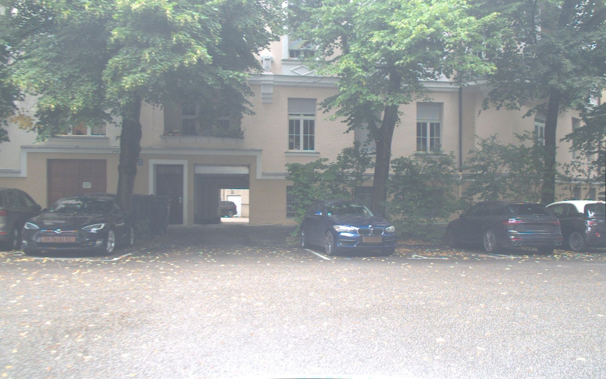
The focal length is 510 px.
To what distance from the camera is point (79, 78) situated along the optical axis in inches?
438

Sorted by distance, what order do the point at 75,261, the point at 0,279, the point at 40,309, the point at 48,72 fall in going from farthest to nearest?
the point at 48,72 → the point at 75,261 → the point at 0,279 → the point at 40,309

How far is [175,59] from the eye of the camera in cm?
1011

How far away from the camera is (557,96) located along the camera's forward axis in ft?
59.7

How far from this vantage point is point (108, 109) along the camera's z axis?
37.5ft

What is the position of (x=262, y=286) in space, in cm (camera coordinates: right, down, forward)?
(-71, 150, 799)

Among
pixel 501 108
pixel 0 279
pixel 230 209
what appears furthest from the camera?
pixel 230 209

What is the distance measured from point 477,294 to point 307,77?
56.4ft

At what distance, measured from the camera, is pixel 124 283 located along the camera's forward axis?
27.2ft

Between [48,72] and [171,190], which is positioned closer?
[48,72]

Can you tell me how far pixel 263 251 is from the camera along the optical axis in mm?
14238

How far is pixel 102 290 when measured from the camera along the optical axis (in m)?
7.78

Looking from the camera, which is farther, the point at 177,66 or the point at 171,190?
the point at 171,190

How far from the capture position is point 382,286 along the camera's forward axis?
796 cm

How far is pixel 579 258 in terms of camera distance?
12.4 metres

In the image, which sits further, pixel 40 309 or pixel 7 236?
pixel 7 236

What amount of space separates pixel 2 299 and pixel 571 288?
839cm

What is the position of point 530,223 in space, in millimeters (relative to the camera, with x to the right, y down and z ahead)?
(5689, 911, 13030)

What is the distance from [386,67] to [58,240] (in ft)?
28.5

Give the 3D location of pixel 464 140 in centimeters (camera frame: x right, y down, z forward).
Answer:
(756, -212, 2459)

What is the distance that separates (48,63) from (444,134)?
18129 millimetres

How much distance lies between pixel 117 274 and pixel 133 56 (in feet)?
13.4

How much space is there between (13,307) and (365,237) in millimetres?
7861
